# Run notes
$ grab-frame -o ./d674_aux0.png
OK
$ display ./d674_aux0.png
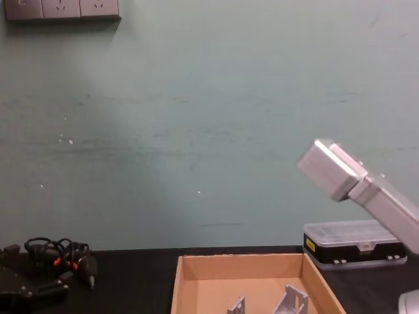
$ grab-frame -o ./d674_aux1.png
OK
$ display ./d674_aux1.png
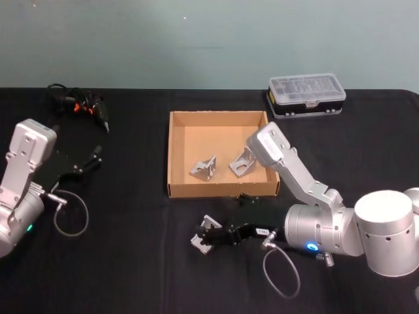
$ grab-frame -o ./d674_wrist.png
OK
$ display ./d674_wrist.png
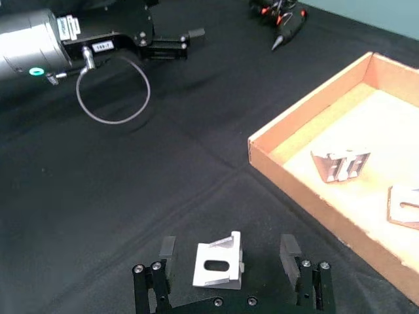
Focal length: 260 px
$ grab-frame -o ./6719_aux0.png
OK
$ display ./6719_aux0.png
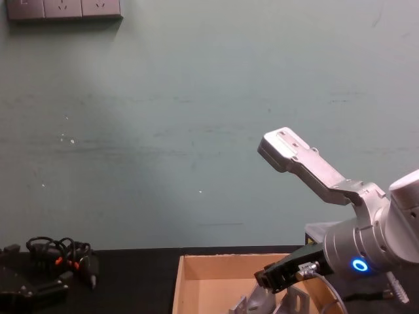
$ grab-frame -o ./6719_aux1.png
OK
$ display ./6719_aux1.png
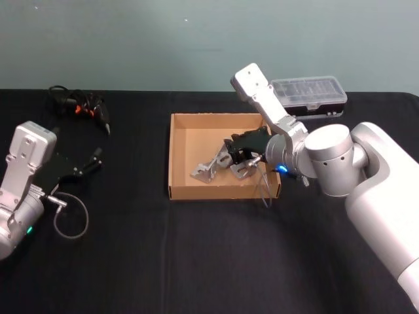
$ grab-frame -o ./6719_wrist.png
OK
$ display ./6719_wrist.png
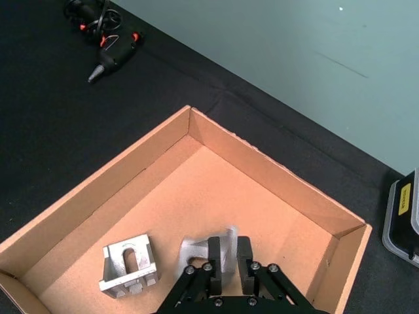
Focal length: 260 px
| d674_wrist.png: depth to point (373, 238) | 18.3 centimeters |
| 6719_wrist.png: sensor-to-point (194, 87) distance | 33.9 centimeters |
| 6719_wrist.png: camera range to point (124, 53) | 33.8 centimeters |
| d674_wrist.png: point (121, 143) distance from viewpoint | 32.5 centimeters |
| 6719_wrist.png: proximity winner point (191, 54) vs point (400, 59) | point (191, 54) |
